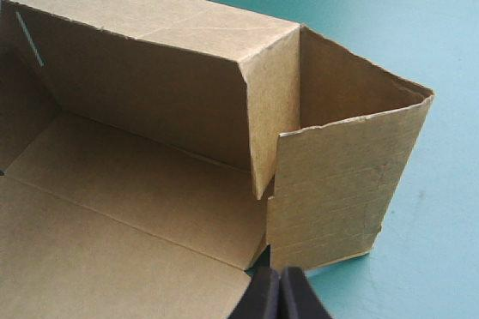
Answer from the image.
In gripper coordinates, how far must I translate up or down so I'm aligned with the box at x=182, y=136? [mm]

You'd move 34 mm down.

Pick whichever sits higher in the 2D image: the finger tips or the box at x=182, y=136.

The box at x=182, y=136 is higher in the 2D image.

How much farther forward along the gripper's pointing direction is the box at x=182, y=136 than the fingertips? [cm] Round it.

32 cm in the pointing direction.

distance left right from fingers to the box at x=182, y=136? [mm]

96 mm to the left, roughly.

